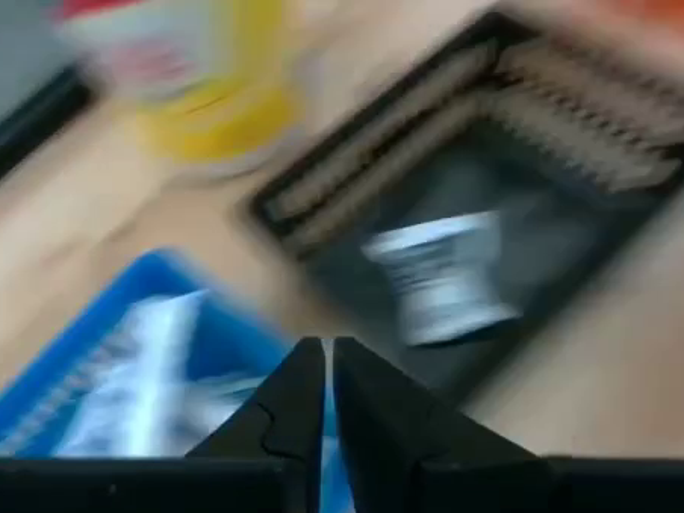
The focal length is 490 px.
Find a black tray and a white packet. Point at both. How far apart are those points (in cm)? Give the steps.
Black tray: at (528, 129), depth ≈ 24.1 cm
White packet: at (435, 254), depth ≈ 22.2 cm
Gap across the image ≈ 8.2 cm
Depth gap = 24.1 - 22.2 = 1.9 cm
Distance = √(gap across the image² + depth gap²) = √(8.2² + 1.9²) = 8.4 cm
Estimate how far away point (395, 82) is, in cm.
20.8
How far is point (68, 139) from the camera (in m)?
0.318
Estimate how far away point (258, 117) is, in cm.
24.1
